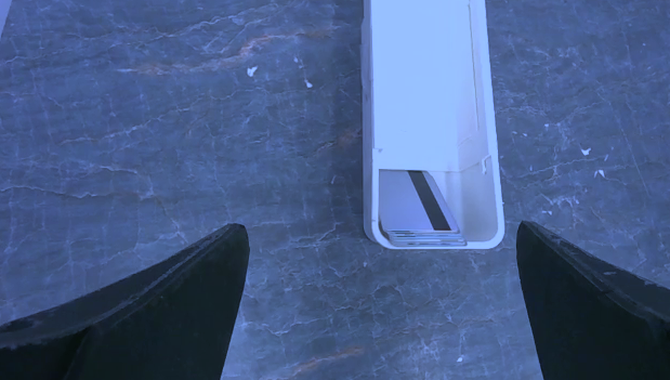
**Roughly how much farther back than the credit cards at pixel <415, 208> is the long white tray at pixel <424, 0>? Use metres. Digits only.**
0.086

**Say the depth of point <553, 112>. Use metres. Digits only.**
0.427

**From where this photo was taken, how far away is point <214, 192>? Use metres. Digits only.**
0.371

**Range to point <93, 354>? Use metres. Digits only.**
0.075

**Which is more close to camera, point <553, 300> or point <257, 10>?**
point <553, 300>

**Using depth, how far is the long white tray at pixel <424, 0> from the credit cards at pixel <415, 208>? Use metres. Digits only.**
0.212

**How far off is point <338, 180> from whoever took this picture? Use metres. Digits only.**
0.385

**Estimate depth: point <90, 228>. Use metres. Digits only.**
0.354

